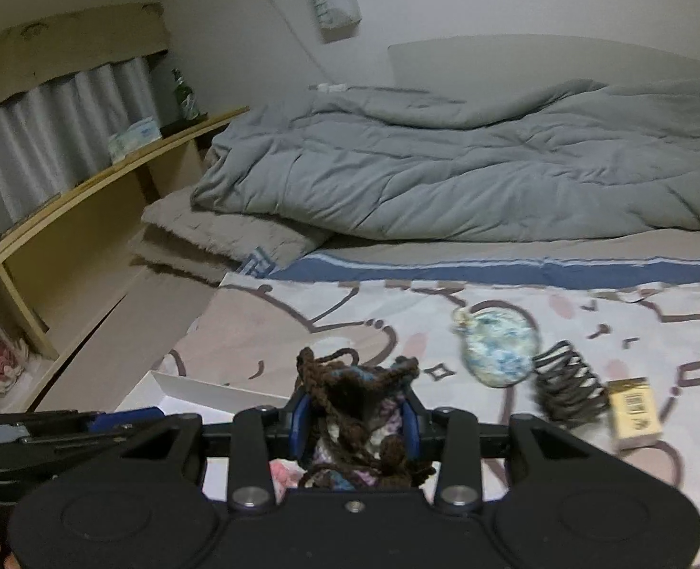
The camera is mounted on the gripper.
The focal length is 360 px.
Less than 240 millimetres from the camera: is that where pixel (x=455, y=313) is? -> no
Less than 250 millimetres from the camera: is that where pixel (x=222, y=355) is? -> no
Less than 400 millimetres from the camera: is that where pixel (x=206, y=255) is? -> no
Less than 200 millimetres from the camera: is that where pixel (x=623, y=397) is? -> no
Less than 500 millimetres from the camera: is that where pixel (x=93, y=119) is? -> no
Less than 2400 millimetres from the camera: is that where pixel (x=180, y=65) is? -> yes
How far away does pixel (x=556, y=45) sit from the point where this was shot? Tell me briefly. -> Roughly 743 millimetres from the viewpoint.
Estimate the true distance between pixel (x=455, y=313) and pixel (x=222, y=355). Tell me briefly. -> Around 342 millimetres.
